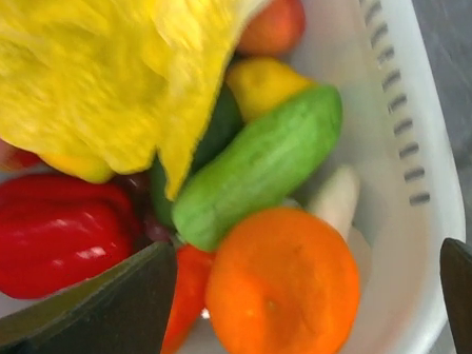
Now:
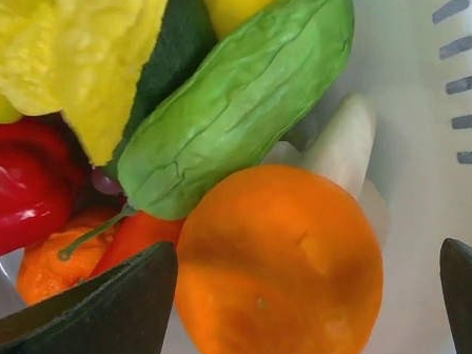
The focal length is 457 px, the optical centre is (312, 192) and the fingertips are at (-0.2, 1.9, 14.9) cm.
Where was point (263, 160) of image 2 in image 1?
[275, 209]
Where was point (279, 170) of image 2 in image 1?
[285, 210]
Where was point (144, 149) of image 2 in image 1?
[192, 197]
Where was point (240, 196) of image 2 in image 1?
[257, 226]
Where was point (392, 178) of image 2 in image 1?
[372, 224]
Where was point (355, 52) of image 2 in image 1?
[344, 135]
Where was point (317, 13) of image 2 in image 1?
[314, 107]
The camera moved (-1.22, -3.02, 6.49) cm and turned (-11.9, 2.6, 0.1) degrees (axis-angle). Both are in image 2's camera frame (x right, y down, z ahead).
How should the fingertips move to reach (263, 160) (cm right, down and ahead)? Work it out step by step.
Same point in image 1: (275, 209)
Lens distortion: small
Corrected for the turn = (275, 209) rotated by (11.9, -2.6, -0.1) degrees = (253, 113)
Disparity in y = 113 - 160 = -47 px
Pixels from centre = 113 - 192 = -79 px
Depth = (focal length · move down - pixels from centre · move ahead) / disparity = (457 · (-3.02) - (-79) · 6.49) / (-47) = (-1380.14 - (-512.71)) / (-47) = -867.43 / (-47) = 18.5 cm
Right of the camera = (x - centre x) · depth / focal length = (263 - 312) · 18.5 / 457 = -2.0 cm
Down from the camera = (y - centre y) · depth / focal length = (160 - 192) · 18.5 / 457 = -1.3 cm
Offset = (right, down, depth) - fingertips = (-2.0, -1.3, 18.5) - (-0.2, 1.9, 14.9) = (-1.8, -3.2, 3.6) cm
Would closing now pinch that exact spot? no
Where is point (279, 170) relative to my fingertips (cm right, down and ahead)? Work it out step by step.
Same point in image 1: (285, 210)
Lens distortion: small
Corrected for the turn = (285, 210) rotated by (11.9, -2.6, -0.1) degrees = (263, 114)
Disparity in y = 114 - 170 = -56 px
Pixels from centre = 114 - 192 = -78 px
Depth = (focal length · move down - pixels from centre · move ahead) / disparity = (457 · (-3.02) - (-78) · 6.49) / (-56) = (-1380.14 - (-506.22)) / (-56) = -873.92 / (-56) = 15.6 cm
Right of the camera = (x - centre x) · depth / focal length = (279 - 312) · 15.6 / 457 = -1.1 cm
Down from the camera = (y - centre y) · depth / focal length = (170 - 192) · 15.6 / 457 = -0.8 cm
Offset = (right, down, depth) - fingertips = (-1.1, -0.8, 15.6) - (-0.2, 1.9, 14.9) = (-0.9, -2.7, 0.7) cm
Would closing now pinch that exact spot? no
